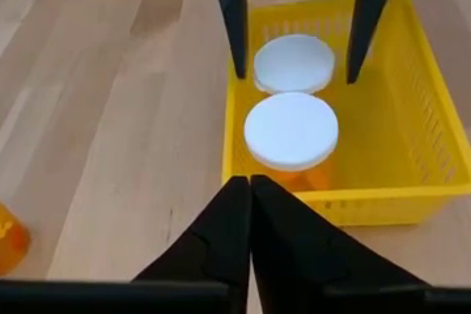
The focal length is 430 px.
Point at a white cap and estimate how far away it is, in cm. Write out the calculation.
Position in the image: (291, 127)
Edge pixels: (245, 132), (338, 132)
Apparent size = 338 - 245 = 93 px
Physical size ~ 4.4 cm
Distance from the camera = focal length * physical size / apparent size = 430 * 4.4 / 93 = 20.3 cm
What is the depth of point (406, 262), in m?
0.22
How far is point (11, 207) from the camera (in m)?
0.29
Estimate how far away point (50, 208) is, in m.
0.29
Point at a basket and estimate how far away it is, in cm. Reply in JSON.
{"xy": [402, 161], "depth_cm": 25.1}
